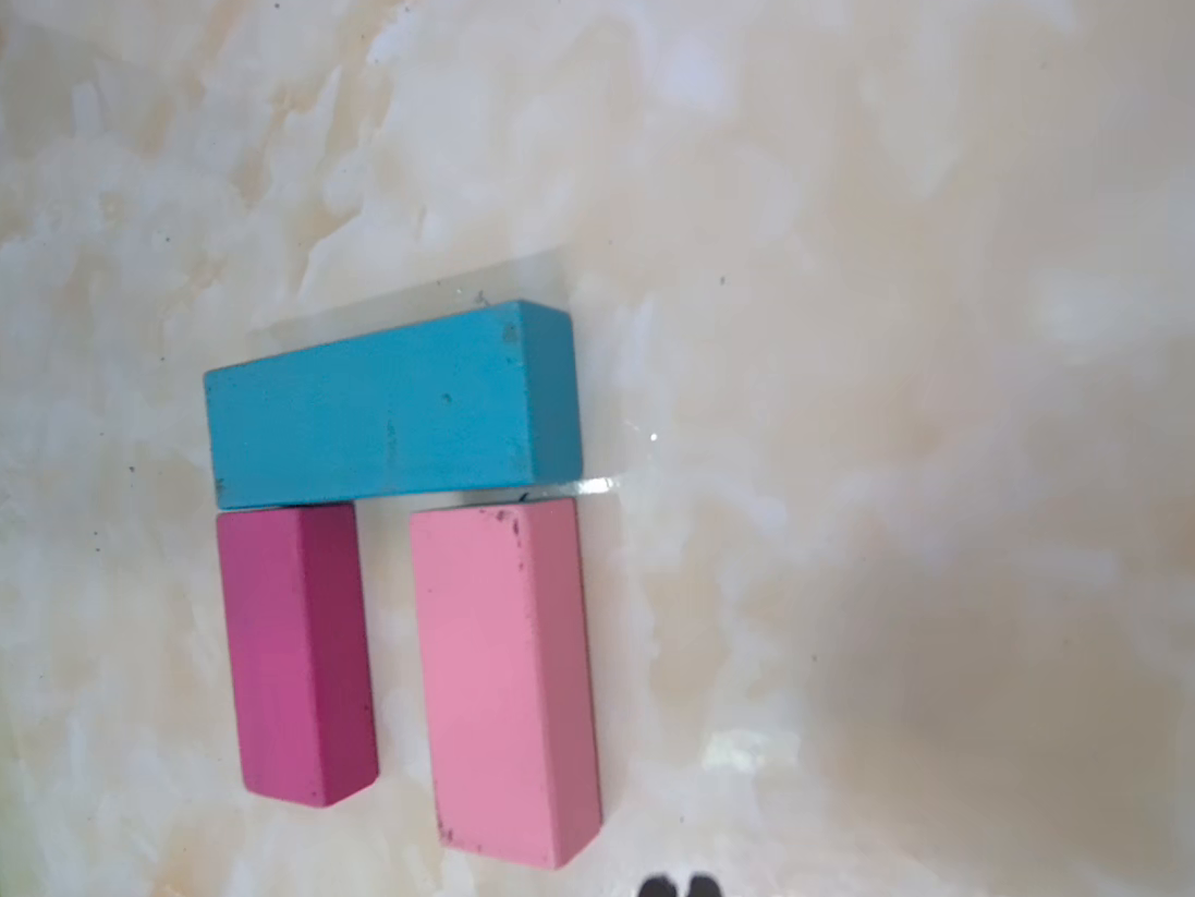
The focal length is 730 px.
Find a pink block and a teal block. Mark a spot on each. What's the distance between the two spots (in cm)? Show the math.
Pink block: at (500, 569), depth ~ 12.5 cm
Teal block: at (435, 405), depth ~ 13.1 cm
Offset in the image plane ~ 3.0 cm
Depth offset = 13.1 - 12.5 = 0.6 cm
Straight-line distance = sqrt(offset in the image plane**2 + depth offset**2) = sqrt(3.0**2 + 0.6**2) = 3.1 cm
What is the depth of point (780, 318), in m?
0.117
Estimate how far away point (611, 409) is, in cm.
13.1
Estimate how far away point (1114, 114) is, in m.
0.095
